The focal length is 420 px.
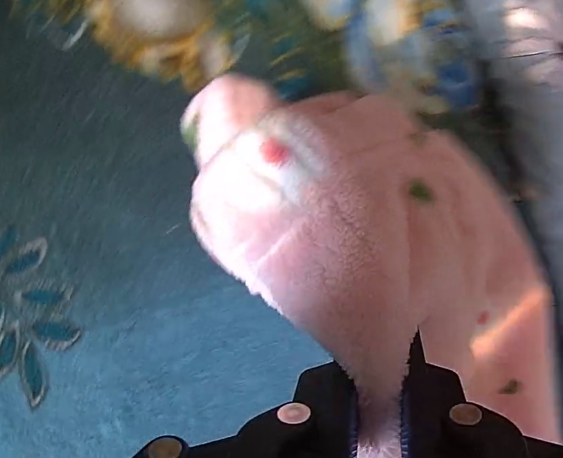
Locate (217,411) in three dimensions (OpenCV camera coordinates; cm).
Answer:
(-3.7, 9.4, 20.4)

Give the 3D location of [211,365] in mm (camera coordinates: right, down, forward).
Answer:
(-39, 70, 210)

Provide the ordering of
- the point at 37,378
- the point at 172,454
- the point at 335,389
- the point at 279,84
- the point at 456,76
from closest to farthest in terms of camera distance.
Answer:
the point at 172,454 → the point at 335,389 → the point at 37,378 → the point at 279,84 → the point at 456,76

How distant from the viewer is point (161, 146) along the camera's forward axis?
0.740 ft

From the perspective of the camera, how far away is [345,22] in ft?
1.02

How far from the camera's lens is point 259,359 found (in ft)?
0.73

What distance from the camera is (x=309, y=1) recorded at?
0.30 metres

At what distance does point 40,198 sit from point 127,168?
5.1 cm

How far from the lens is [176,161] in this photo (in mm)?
228

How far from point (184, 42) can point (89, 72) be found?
6.5cm

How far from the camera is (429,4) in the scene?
1.196 feet

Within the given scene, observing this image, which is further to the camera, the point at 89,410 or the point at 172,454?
the point at 89,410

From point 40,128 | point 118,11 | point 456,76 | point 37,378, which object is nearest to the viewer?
point 37,378

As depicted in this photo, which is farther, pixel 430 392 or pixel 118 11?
pixel 118 11

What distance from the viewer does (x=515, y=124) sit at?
13.48 inches

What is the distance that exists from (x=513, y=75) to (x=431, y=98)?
0.301 feet

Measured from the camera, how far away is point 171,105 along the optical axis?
0.23 meters

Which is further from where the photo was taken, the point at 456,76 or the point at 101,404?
the point at 456,76

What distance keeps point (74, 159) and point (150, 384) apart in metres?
0.12

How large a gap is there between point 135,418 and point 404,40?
351 mm

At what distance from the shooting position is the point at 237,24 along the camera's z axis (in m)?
0.27

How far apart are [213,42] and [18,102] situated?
13.1 cm

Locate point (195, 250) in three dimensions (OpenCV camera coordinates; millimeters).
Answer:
(-46, 11, 221)
